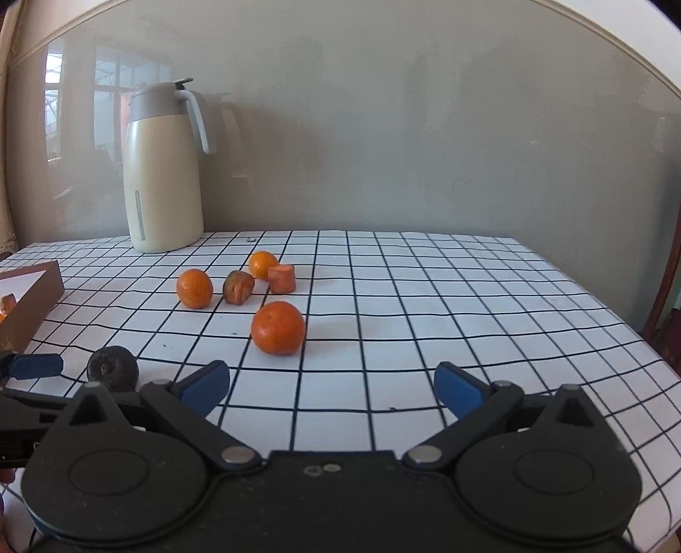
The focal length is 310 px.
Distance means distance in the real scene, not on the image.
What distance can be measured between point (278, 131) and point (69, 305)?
1.428ft

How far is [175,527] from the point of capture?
0.115 ft

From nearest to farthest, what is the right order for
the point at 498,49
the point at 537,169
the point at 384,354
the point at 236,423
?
the point at 236,423, the point at 384,354, the point at 498,49, the point at 537,169

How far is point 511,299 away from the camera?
338 mm

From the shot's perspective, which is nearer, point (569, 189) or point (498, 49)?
point (498, 49)

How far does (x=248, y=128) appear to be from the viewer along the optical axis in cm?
50.1

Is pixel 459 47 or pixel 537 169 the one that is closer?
pixel 459 47

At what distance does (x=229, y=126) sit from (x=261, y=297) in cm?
35.9

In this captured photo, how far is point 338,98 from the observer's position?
0.480 m

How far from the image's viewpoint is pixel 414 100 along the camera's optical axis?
1.566 ft

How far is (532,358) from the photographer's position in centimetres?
23.7

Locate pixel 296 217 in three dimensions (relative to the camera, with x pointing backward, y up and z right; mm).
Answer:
(-570, 133, -66)

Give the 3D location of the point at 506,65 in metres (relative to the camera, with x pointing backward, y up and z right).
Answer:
(-0.430, 0.434, 0.335)

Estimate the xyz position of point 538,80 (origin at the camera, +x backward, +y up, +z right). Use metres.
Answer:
(-0.435, 0.426, 0.417)

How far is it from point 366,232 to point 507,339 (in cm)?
34.5

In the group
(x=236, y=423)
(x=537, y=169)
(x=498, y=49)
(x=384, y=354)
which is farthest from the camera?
(x=537, y=169)

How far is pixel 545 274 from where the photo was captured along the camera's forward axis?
1.336 ft

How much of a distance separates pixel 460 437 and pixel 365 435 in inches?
5.06

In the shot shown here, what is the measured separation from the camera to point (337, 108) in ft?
1.601

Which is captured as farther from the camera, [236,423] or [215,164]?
[215,164]

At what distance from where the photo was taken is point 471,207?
0.558 meters

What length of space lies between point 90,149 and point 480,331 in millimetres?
787

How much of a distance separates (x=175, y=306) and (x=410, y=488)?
0.326 metres
